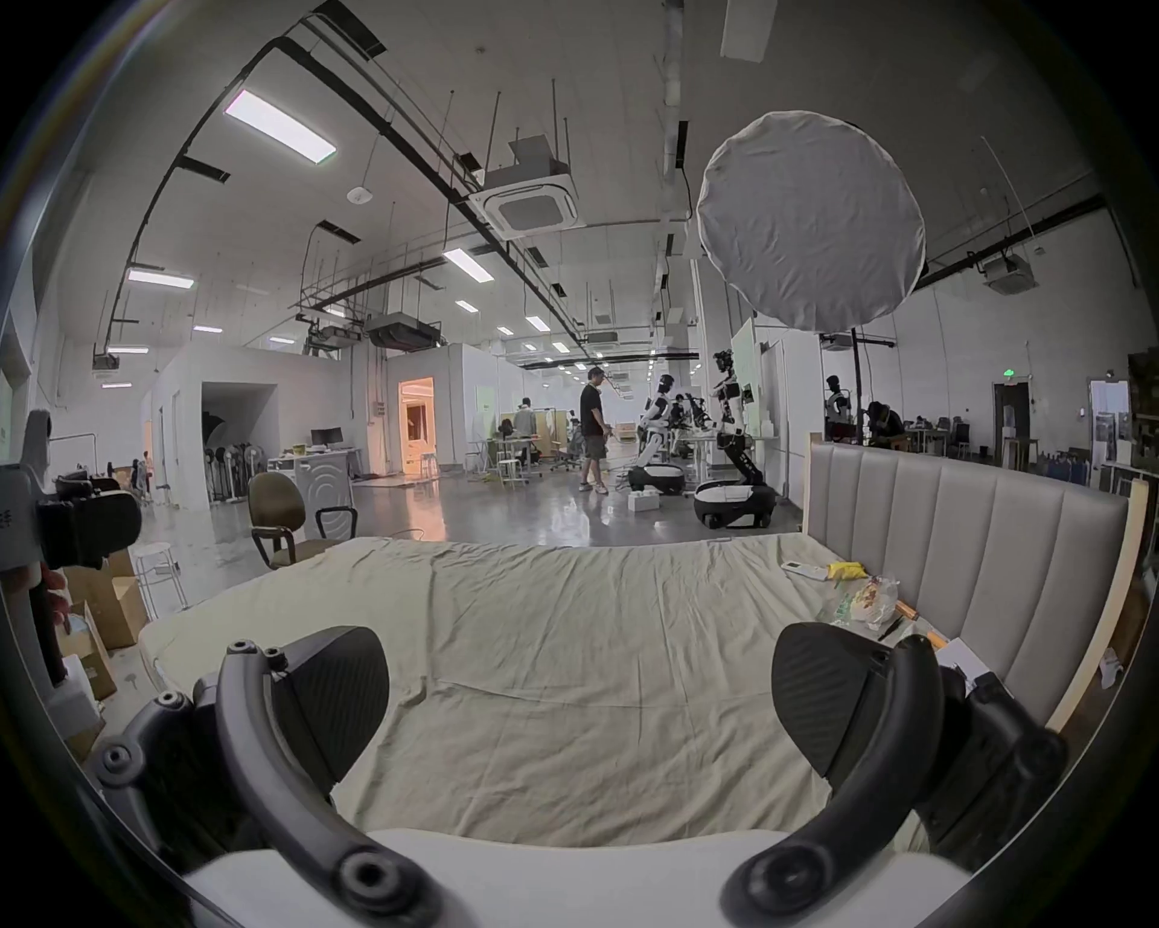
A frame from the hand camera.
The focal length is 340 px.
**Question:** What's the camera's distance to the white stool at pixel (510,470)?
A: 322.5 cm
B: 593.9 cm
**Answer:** B

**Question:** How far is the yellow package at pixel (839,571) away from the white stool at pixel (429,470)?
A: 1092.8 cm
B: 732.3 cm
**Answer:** B

